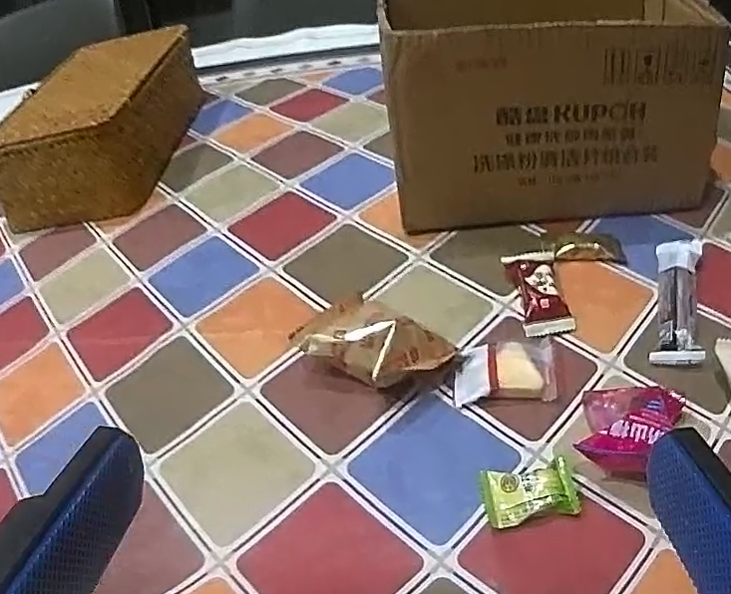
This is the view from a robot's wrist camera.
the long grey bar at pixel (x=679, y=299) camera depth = 333 mm
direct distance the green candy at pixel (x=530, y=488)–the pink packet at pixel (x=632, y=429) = 55 mm
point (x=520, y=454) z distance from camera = 297 mm
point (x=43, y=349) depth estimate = 399 mm
